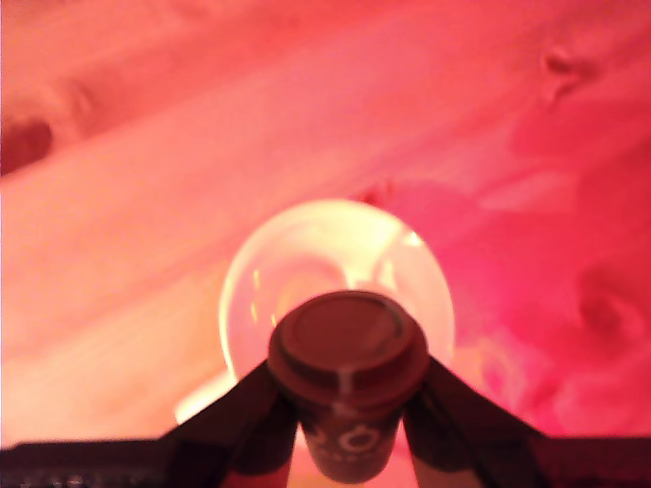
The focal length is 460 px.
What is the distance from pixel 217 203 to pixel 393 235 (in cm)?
11.7

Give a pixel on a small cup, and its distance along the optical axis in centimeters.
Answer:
[349,351], 8.8 centimeters

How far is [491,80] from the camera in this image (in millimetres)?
278

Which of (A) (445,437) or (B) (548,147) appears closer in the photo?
(A) (445,437)

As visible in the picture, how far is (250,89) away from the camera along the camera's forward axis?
0.881 feet

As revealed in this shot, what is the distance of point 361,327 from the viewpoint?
3.71 inches

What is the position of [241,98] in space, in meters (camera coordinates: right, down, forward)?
(-0.048, -0.084, 0.267)

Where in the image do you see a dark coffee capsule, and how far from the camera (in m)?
[348, 382], 0.085 m

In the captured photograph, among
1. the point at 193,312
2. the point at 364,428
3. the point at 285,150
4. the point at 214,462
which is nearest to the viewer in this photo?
the point at 214,462

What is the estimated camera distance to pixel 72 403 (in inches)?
8.77

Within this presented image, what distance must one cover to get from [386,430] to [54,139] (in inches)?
9.68

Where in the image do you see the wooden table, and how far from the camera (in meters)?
(153,203), 0.249 meters

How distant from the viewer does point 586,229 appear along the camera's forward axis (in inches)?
10.13

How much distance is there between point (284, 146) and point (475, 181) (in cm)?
11.0

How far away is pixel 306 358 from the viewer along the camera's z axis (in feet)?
0.286

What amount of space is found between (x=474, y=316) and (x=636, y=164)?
0.443 ft

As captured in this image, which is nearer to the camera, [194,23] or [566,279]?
[566,279]

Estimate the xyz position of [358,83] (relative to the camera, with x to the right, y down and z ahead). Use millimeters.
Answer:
(20, -95, 273)

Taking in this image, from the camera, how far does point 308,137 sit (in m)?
0.263

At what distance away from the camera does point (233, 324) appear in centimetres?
16.1
